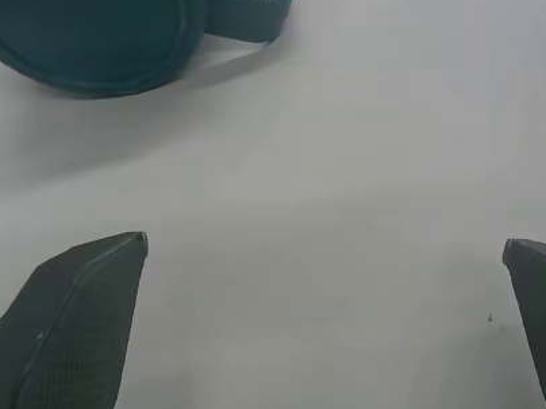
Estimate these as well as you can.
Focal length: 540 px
**Question:** Along the viewing direction, how far away is the surface at <56, 176>, in cm?
**Answer:** Looks like 14.4 cm.

**Question:** Judging from the image, how far is the surface at <72, 392> from the surface at <52, 51>, in cm?
**Answer:** About 9.9 cm apart.

**Question:** For the log: distance between the surface at <76, 96> and the surface at <543, 273>, in cm?
**Answer:** About 13.5 cm apart.

**Question:** please estimate depth for the surface at <543, 273>
Report lengths in cm.
**Answer:** 8.6 cm, roughly.

**Question:** Depth to the surface at <30, 103>, please. Report lengths in cm.
**Answer:** Roughly 16.1 cm.

**Question:** Check if the surface at <76, 96> is closer to camera than the surface at <52, 51>. Yes or no?
**Answer:** no

